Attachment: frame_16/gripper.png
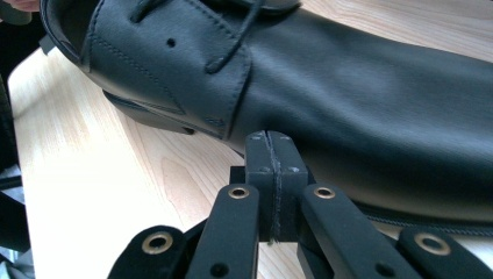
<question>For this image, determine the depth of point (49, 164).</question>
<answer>24.0 cm</answer>
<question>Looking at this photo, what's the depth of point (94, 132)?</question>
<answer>23.7 cm</answer>
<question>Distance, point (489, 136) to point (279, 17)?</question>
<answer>9.6 cm</answer>
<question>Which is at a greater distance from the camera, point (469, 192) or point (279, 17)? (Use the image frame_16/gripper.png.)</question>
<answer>Point (279, 17)</answer>
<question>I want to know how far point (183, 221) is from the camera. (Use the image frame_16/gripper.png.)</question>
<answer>16.4 cm</answer>
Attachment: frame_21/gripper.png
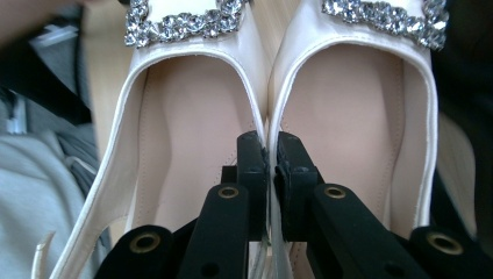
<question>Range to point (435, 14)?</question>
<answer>10.3 cm</answer>
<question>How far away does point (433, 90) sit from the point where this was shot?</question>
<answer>11.3 cm</answer>
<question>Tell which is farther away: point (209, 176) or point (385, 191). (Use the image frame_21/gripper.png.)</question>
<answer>Point (209, 176)</answer>
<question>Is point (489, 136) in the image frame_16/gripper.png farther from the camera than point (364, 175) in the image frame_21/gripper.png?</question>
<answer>No</answer>
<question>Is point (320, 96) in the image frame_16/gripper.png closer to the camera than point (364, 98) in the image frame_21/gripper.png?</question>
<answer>Yes</answer>
